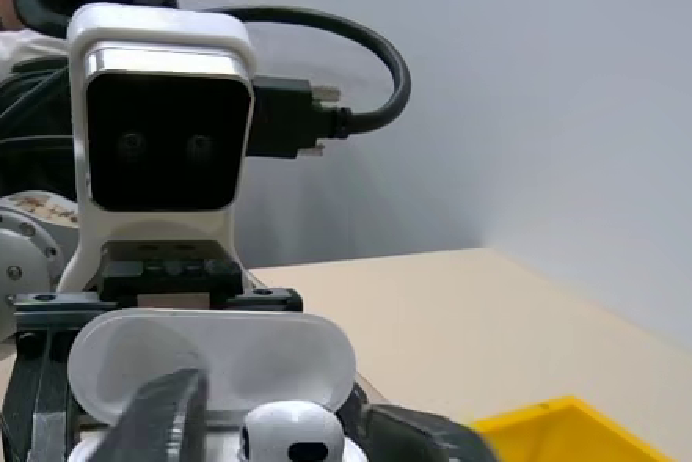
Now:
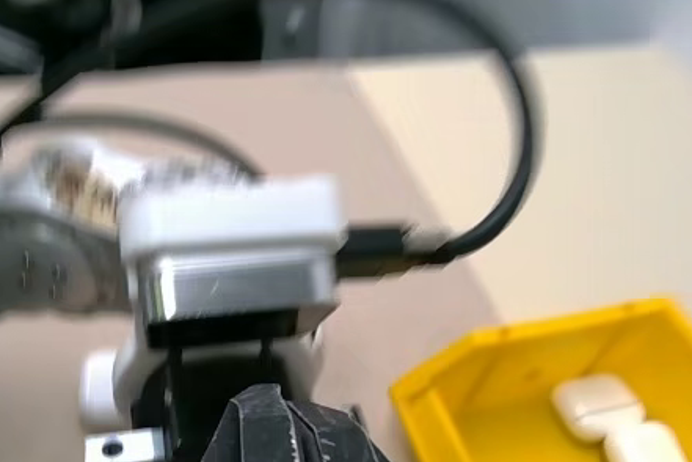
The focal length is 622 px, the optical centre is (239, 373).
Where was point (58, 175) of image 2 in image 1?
moved
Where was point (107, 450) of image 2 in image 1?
moved
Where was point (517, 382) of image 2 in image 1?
out of view
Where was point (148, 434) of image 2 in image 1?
moved
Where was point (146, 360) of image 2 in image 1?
moved
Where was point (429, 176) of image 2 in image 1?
hidden
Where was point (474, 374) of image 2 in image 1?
out of view
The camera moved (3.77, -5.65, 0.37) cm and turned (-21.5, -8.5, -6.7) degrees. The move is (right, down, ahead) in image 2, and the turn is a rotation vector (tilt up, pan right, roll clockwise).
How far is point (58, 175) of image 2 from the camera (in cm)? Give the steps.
In image 1: it moved, so can't triangulate
Estimated depth ≈ 21.8 cm
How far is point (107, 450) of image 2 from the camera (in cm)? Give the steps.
In image 1: it moved, so can't triangulate
Estimated depth ≈ 16.2 cm
